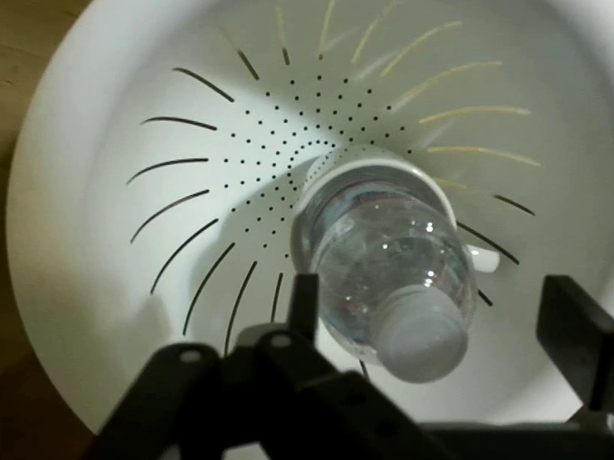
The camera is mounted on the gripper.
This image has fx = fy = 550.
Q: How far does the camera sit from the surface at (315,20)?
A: 28.7 centimetres.
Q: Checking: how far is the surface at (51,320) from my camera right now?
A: 20.5 centimetres.
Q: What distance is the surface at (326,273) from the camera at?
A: 20.0 centimetres.
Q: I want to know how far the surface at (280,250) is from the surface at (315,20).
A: 14.8 centimetres.
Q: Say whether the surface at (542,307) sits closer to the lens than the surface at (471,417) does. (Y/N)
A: Y.
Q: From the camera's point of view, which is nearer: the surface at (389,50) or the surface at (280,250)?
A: The surface at (389,50).
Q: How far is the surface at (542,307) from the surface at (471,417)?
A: 14.8 centimetres.
